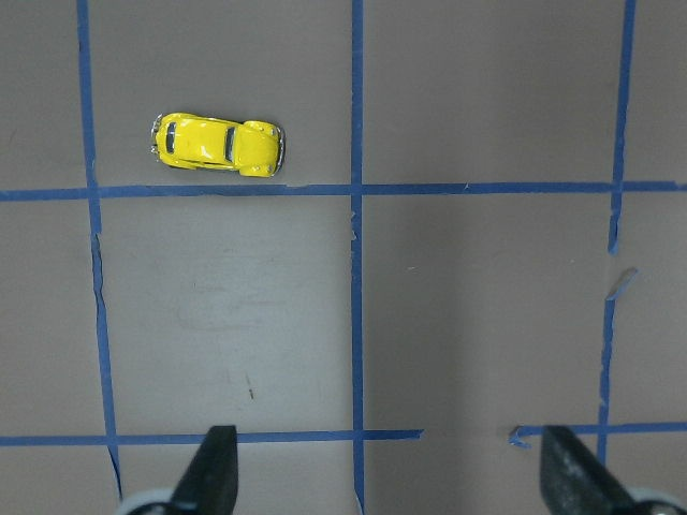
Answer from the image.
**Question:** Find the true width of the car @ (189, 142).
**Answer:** 41 mm

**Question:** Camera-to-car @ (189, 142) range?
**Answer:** 413 mm

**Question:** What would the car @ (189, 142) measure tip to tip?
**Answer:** 113 mm

